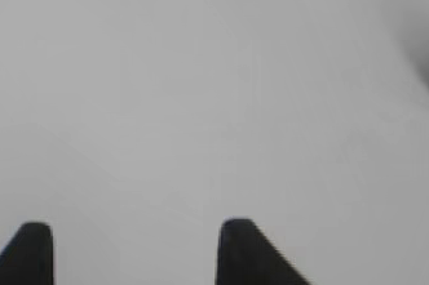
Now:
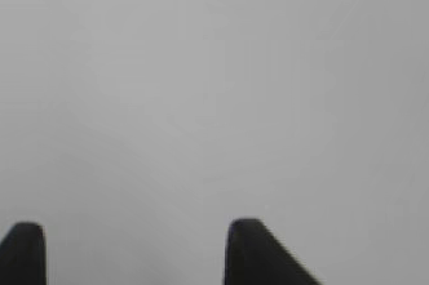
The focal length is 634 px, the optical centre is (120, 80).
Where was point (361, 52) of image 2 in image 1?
[323, 57]
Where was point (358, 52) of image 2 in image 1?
[322, 57]
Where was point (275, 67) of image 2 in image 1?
[268, 63]
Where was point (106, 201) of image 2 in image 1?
[157, 129]
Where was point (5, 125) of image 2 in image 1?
[95, 87]
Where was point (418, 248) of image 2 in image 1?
[341, 160]
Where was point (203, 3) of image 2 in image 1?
[225, 25]
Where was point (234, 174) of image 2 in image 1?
[236, 119]
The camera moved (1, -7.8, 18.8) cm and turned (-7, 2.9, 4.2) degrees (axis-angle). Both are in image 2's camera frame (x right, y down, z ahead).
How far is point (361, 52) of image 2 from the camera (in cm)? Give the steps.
Same point in image 1: (323, 57)
Lens distortion: small
Corrected for the turn = (323, 57) rotated by (7, -2.9, -4.2) degrees = (286, -34)
Parallax in y = -34 − 52 = -86 px
Pixels from centre = -34 − 80 = -114 px
Depth = (focal length × move down − pixels from centre × move ahead) ÷ parallax = (634 × (-7.8) − (-114) × 18.8) ÷ (-86) = (-4945.2 − (-2143.2)) ÷ (-86) = -2802 ÷ (-86) = 32.6 cm
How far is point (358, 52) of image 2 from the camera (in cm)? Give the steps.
Same point in image 1: (322, 57)
Lens distortion: small
Corrected for the turn = (322, 57) rotated by (7, -2.9, -4.2) degrees = (285, -34)
Parallax in y = -34 − 52 = -86 px
Pixels from centre = -34 − 80 = -114 px
Depth = (focal length × move down − pixels from centre × move ahead) ÷ parallax = (634 × (-7.8) − (-114) × 18.8) ÷ (-86) = (-4945.2 − (-2143.2)) ÷ (-86) = -2802 ÷ (-86) = 32.6 cm
